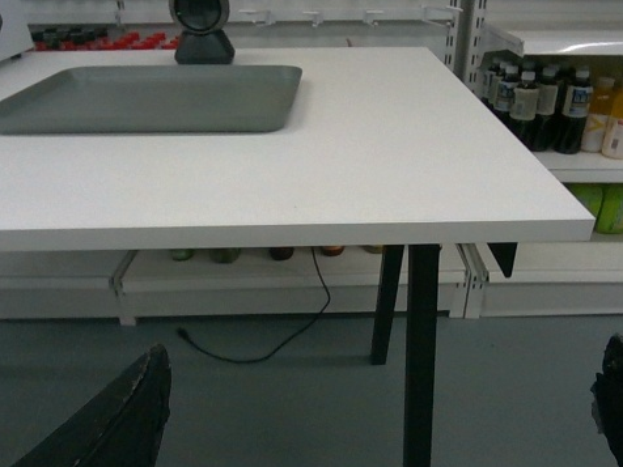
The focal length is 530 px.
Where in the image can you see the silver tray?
[148,98]

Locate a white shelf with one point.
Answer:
[618,39]

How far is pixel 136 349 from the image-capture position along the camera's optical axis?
54.94 inches

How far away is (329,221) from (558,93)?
3.751ft

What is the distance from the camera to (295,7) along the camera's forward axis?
145.8cm

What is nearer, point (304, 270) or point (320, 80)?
point (320, 80)

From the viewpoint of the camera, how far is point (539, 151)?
1.370 meters

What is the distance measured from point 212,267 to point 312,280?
0.894 feet

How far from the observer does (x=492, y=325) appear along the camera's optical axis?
1.428m

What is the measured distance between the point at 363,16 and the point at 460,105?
0.889 meters

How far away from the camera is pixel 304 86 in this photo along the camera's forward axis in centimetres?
77.5

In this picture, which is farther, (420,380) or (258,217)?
(420,380)

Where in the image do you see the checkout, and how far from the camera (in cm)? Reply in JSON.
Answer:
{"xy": [363, 162], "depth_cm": 51.9}

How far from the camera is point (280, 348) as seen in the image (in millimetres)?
1381

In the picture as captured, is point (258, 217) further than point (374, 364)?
No

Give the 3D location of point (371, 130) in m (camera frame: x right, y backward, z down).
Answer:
(0.069, -0.604, -0.119)

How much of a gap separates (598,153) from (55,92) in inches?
49.52

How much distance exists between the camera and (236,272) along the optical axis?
1.390 metres

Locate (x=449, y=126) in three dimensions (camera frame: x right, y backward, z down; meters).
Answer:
(0.163, -0.614, -0.127)

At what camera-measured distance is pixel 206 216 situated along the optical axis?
427 mm
